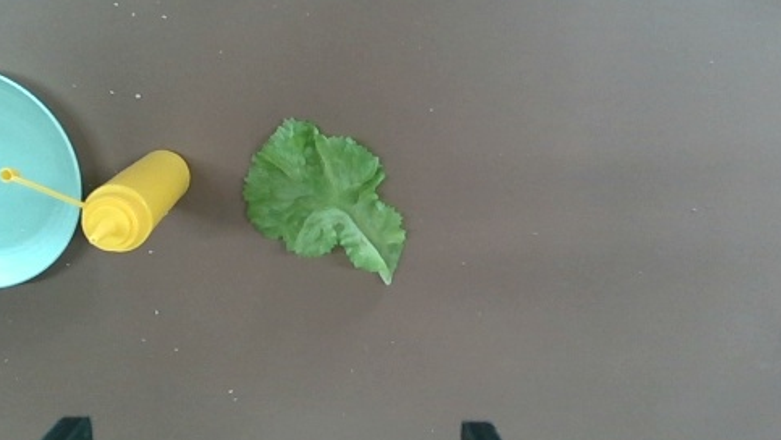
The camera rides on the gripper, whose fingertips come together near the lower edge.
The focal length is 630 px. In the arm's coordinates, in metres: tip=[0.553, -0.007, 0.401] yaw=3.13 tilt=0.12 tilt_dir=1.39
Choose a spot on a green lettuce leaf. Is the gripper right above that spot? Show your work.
Green lettuce leaf: at (311, 181)
Spot straight below the gripper: (315, 171)
Error right in the image: about -0.004 m
Error up in the image: about -0.009 m
Image right, in the arm's axes = (cos(yaw), sin(yaw)) = (cos(3.13), sin(3.13)) = (-1.000, 0.012)
Image up, in the arm's axes = (-sin(yaw), cos(yaw)) = (-0.012, -1.000)
Move = error right * image right + error up * image up = -0.004 * (-1.000, 0.012) + (-0.009) * (-0.012, -1.000) = (0.004, 0.009) m
Target = tip + move = (0.553, -0.007) + (0.004, 0.009) = (0.557, 0.002) m
Length of the move = sqrt(0.004^2 + 0.009^2) = 0.010 m
Lined up (within 0.02 m)? 0.010 < 0.02, so yes
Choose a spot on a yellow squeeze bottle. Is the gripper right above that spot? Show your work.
Yellow squeeze bottle: at (123, 209)
Spot straight below the gripper: (315, 171)
Error right in the image: about -0.123 m
Error up in the image: about 0.002 m
Image right, in the arm's axes = (cos(yaw), sin(yaw)) = (cos(3.13), sin(3.13)) = (-1.000, 0.012)
Image up, in the arm's axes = (-sin(yaw), cos(yaw)) = (-0.012, -1.000)
Move = error right * image right + error up * image up = -0.123 * (-1.000, 0.012) + 0.002 * (-0.012, -1.000) = (0.123, -0.003) m
Target = tip + move = (0.553, -0.007) + (0.123, -0.003) = (0.676, -0.010) m
Length of the move = sqrt(0.123^2 + (-0.003)^2) = 0.123 m
Lined up (within 0.02 m)? 0.123 >= 0.02, so no
